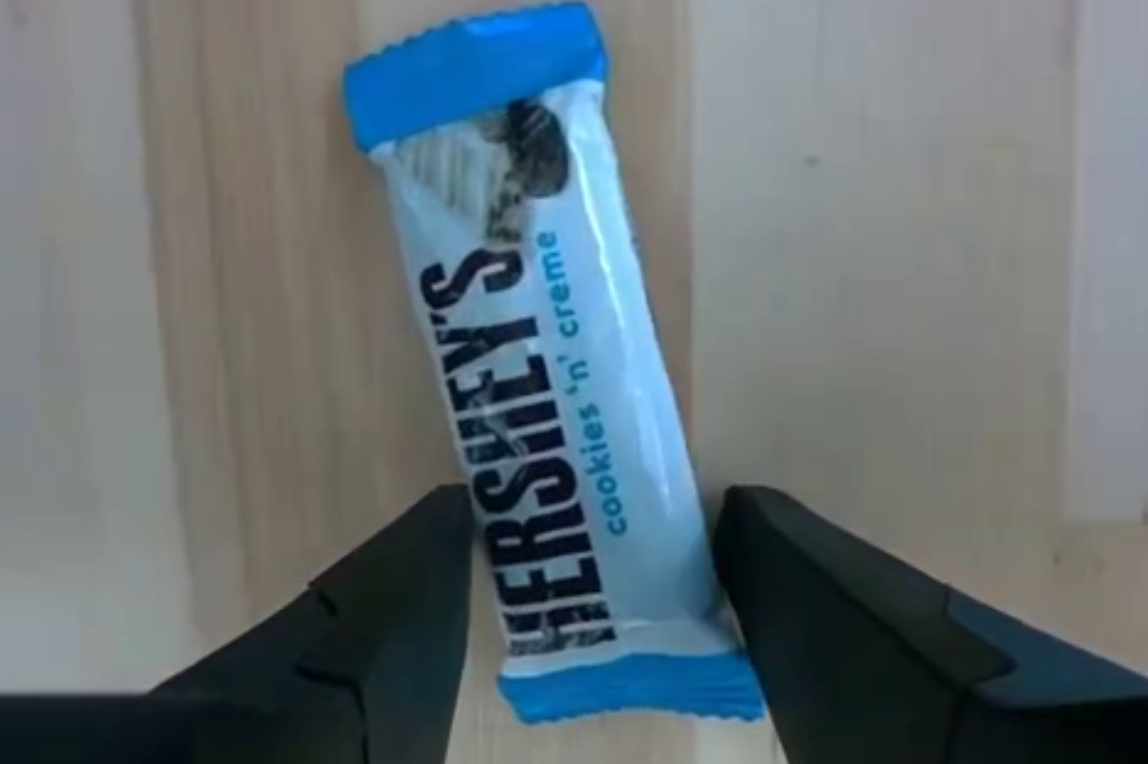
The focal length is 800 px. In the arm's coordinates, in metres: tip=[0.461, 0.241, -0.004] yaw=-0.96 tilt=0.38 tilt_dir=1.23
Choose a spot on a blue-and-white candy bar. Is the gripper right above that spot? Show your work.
Blue-and-white candy bar: at (539, 327)
Spot straight below the gripper: (623, 530)
Error right in the picture ≈ -0.009 m
Error up in the picture ≈ 0.027 m
Picture right, in the arm's axes = (cos(yaw), sin(yaw)) = (cos(-0.96), sin(-0.96)) = (0.574, -0.819)
Picture up, in the arm's axes = (-sin(yaw), cos(yaw)) = (0.819, 0.574)
Move = error right × picture right + error up × picture up = -0.009 × (0.574, -0.819) + 0.027 × (0.819, 0.574) = (0.017, 0.023) m
New position = tip + move = (0.461, 0.241) + (0.017, 0.023) = (0.478, 0.264) m
Distance to move = √(0.017² + 0.023²) = 0.029 m
Lined up (within 0.02 m)? 0.029 ≥ 0.02, so no
